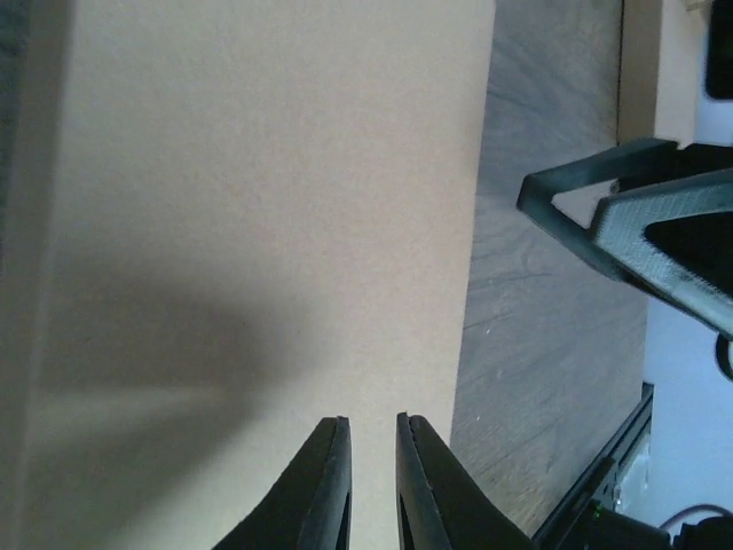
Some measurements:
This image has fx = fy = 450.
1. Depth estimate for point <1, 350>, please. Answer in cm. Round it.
9 centimetres
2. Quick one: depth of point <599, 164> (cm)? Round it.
19 centimetres
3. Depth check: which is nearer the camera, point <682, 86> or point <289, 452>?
Point <289, 452>
